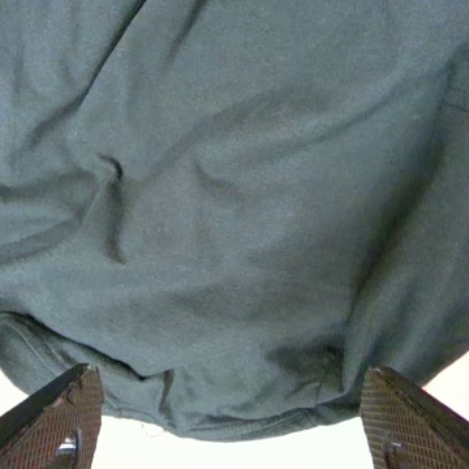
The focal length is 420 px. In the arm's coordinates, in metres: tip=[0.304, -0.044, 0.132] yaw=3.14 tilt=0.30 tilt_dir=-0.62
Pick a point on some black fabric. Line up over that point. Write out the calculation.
Black fabric: pixel (232, 199)
Where the gripper would land: (295, 235)
Error right in the image ≈ -0.033 m
Error up in the image ≈ 0.018 m
Image right, in the arm's axes = (cos(yaw), sin(yaw)) = (cos(3.14), sin(3.14)) = (-1.000, 0.002)
Image up, in the arm's axes = (-sin(yaw), cos(yaw)) = (-0.002, -1.000)
Move = error right × image right + error up × image up = -0.033 × (-1.000, 0.002) + 0.018 × (-0.002, -1.000) = (0.033, -0.018) m
Target = tip + move = (0.304, -0.044) + (0.033, -0.018) = (0.337, -0.062) m
Distance to move = √(0.033² + (-0.018)²) = 0.038 m
Lined up before moving (within 0.02 m)? 0.038 ≥ 0.02, so no
